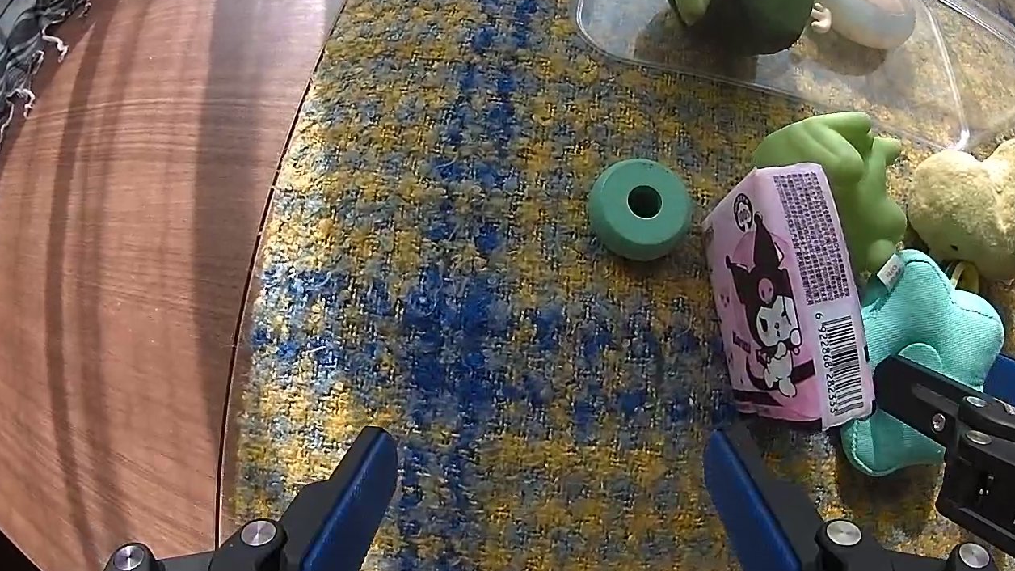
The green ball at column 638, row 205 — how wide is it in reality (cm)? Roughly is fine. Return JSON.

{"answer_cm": 3}

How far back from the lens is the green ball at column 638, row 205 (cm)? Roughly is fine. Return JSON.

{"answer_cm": 17}

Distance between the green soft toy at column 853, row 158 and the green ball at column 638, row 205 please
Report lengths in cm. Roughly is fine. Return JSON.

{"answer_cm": 8}

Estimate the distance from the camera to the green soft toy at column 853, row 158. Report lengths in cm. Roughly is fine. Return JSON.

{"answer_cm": 13}

